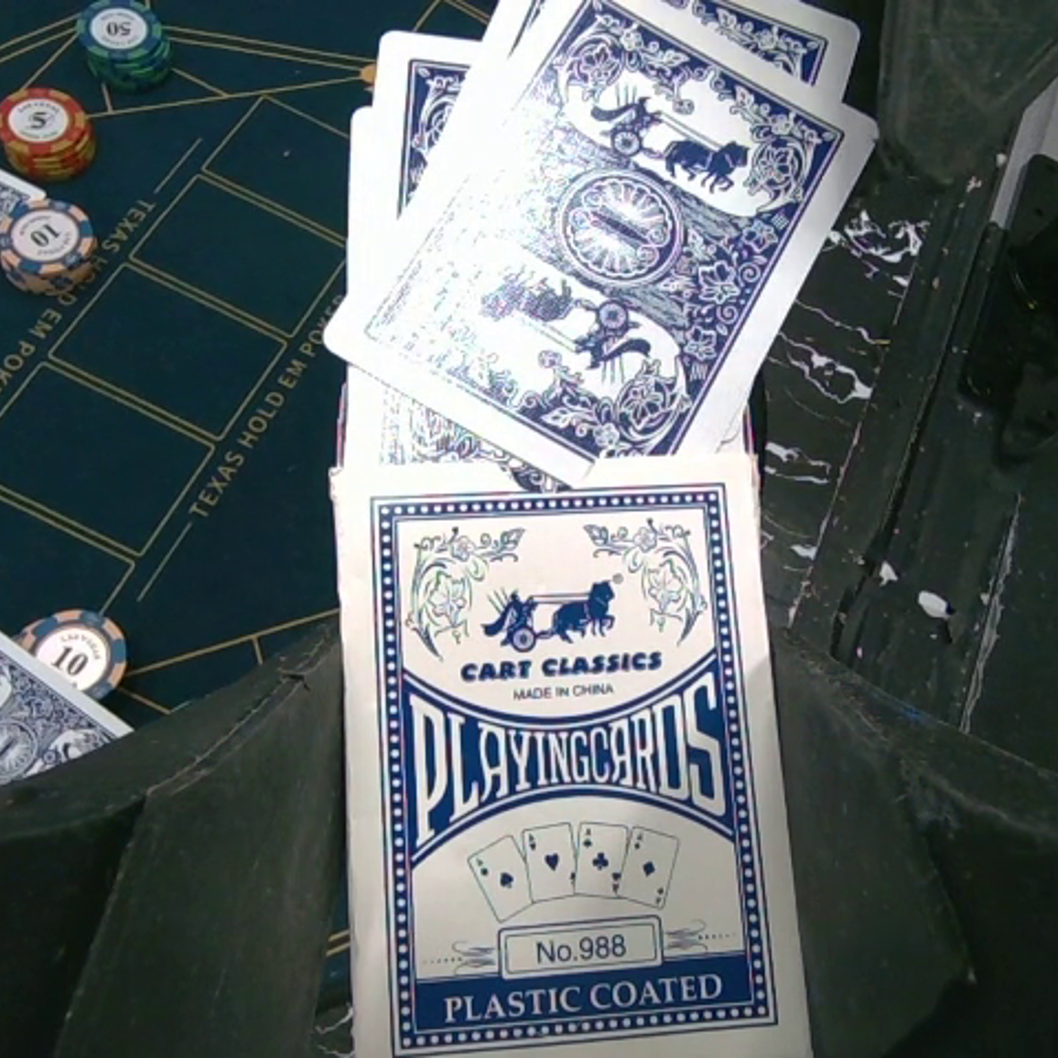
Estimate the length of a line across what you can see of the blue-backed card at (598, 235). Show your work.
Real span ≈ 6.3 cm
Opposite edges: (444, 147), (771, 335)
Span in the image = √((771 - 444)² + (335 - 147)²) = 377 px
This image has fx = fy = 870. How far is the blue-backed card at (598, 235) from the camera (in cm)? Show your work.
Depth = focal length × real span / span in the image = 870 × 6.3 / 377 = 14.5 cm
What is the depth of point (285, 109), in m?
0.46
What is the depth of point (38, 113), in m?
0.41
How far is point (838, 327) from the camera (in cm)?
49.4
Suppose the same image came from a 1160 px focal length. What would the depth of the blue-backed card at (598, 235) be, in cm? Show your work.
Depth = focal length × real span / span in the image = 1160 × 6.3 / 377 = 19.4 cm
